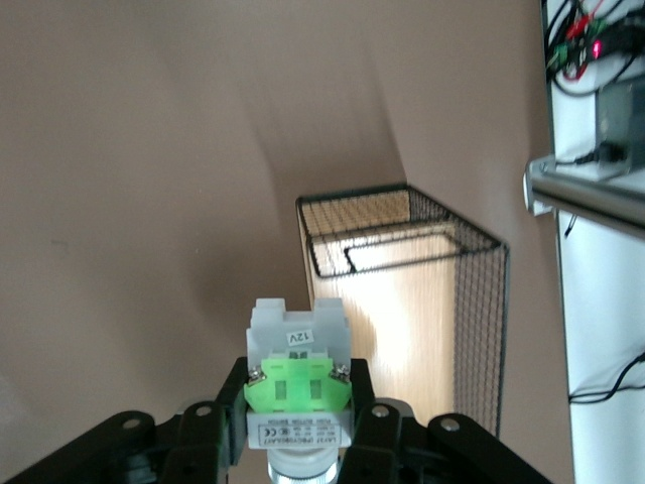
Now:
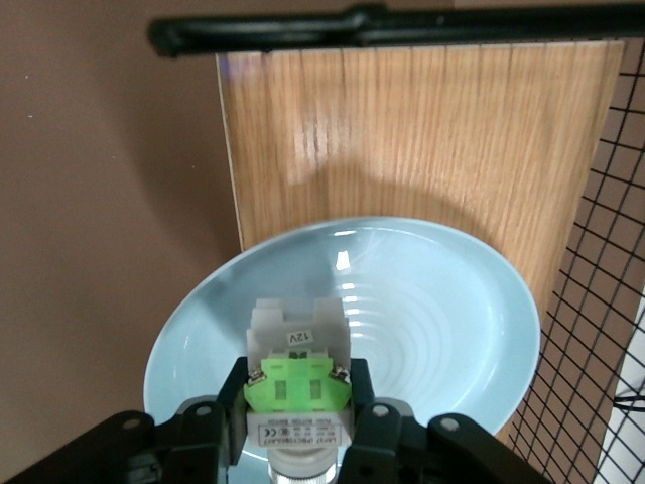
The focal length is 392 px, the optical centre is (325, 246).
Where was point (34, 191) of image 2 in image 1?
[195, 286]
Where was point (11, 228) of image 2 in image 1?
[181, 306]
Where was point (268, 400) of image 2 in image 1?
moved
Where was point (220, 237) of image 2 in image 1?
[289, 303]
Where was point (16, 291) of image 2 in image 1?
[179, 341]
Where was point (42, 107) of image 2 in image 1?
[203, 245]
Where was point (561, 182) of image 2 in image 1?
[443, 272]
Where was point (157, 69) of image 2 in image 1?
[258, 222]
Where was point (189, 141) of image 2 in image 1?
[273, 254]
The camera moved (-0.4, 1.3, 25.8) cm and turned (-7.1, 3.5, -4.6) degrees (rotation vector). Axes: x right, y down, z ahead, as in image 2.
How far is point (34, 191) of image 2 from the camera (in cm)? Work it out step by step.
In image 1: (195, 286)
Lens distortion: small
With the camera's turn undone = (195, 286) rotated by (7.1, -3.5, 4.6) degrees = (167, 226)
Shift in x = 167 - 34 = 133 px
Pixels from centre = 167 - 325 = -158 px
Depth = (focal length * move right - pixels from centre * move ahead) / shift = (392 * (-0.4) - (-158) * 25.8) / 133 = (-156.8 - (-4076.4)) / 133 = 3919.6 / 133 = 29.5 cm
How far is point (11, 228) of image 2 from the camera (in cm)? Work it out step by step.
In image 1: (181, 306)
Lens distortion: small
With the camera's turn undone = (181, 306) rotated by (7.1, -3.5, 4.6) degrees = (152, 245)
Shift in x = 152 - 11 = 141 px
Pixels from centre = 152 - 325 = -173 px
Depth = (focal length * move right - pixels from centre * move ahead) / shift = (392 * (-0.4) - (-173) * 25.8) / 141 = (-156.8 - (-4463.4)) / 141 = 4306.6 / 141 = 30.5 cm
